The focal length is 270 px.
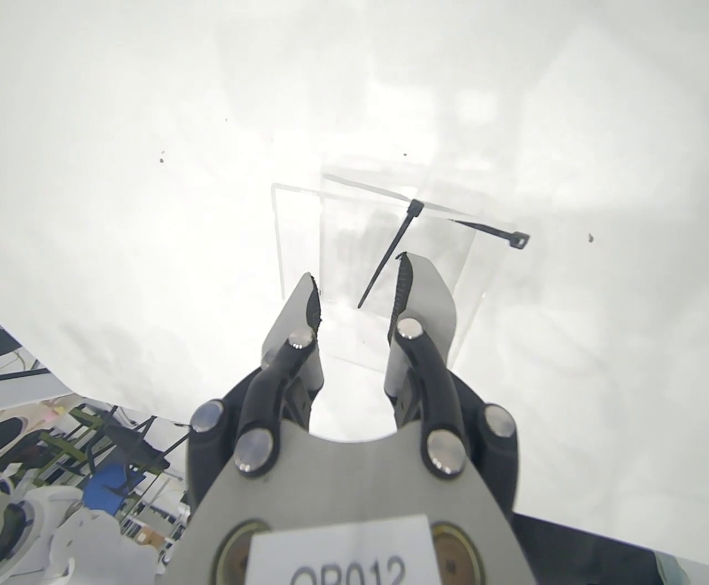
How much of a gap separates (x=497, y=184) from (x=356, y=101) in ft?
0.242

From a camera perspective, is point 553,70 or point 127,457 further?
point 127,457

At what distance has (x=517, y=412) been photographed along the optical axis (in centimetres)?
18.1

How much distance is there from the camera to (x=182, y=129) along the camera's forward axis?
14.2 cm

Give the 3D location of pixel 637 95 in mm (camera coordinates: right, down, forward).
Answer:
(98, -65, 87)

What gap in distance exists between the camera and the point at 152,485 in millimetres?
4034

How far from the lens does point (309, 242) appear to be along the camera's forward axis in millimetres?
159

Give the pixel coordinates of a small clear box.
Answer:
(300,244)

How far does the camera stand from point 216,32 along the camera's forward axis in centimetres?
11.2

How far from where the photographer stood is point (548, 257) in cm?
12.3

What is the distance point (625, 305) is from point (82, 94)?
327mm

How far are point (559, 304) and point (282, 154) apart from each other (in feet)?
0.556

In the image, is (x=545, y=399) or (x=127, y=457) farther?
(x=127, y=457)

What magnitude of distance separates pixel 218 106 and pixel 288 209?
0.201ft

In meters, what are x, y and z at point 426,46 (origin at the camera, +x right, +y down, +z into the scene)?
(0.026, -0.090, 0.096)

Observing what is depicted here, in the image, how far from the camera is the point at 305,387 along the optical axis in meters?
0.076

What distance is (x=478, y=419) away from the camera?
6.6 cm

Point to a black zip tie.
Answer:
(391, 252)

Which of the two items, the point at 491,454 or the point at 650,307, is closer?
the point at 491,454
